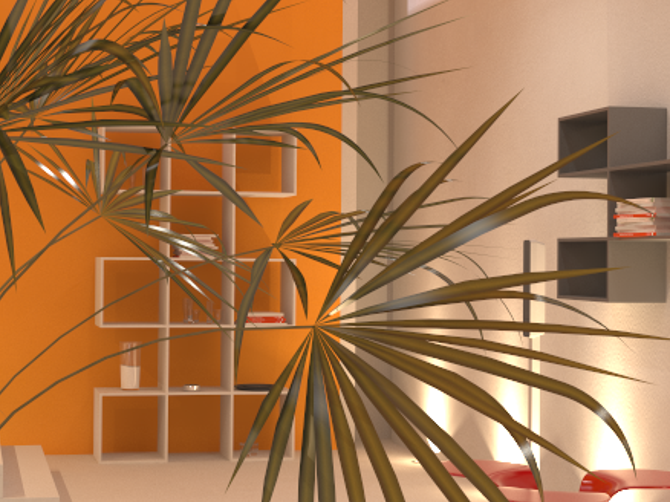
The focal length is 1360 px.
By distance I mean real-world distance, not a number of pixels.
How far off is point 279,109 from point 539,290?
3726 mm

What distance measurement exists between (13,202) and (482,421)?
122 inches

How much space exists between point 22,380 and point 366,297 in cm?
243

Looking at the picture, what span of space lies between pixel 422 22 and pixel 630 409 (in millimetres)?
3470

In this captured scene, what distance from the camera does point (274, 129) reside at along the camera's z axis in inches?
118

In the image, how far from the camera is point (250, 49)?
855 cm

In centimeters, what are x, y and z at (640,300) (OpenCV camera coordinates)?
(122, 20, 558)

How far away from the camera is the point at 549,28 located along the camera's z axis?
672 centimetres

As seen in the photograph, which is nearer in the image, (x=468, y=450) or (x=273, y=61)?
(x=468, y=450)

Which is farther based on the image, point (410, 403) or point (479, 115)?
point (479, 115)

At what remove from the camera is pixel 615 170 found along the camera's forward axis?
217 inches

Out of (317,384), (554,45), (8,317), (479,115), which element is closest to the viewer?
(317,384)

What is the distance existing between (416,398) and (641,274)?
10.6 feet

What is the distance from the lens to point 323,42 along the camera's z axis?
28.5 feet

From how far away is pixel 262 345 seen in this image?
8569 mm

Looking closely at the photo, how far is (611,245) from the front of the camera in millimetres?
5547

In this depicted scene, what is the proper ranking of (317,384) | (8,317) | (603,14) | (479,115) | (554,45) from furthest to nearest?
1. (8,317)
2. (479,115)
3. (554,45)
4. (603,14)
5. (317,384)

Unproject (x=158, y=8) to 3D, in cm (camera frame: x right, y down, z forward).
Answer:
(-110, -152, 840)

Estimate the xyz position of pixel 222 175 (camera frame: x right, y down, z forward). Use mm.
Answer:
(-705, -474, 8449)

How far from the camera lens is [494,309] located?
24.2 ft

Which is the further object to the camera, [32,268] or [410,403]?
[32,268]

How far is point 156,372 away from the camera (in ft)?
27.5

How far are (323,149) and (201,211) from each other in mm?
890
